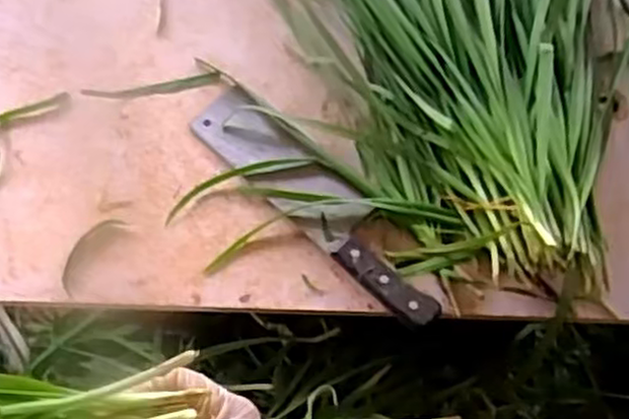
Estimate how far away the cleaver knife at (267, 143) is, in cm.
63.2
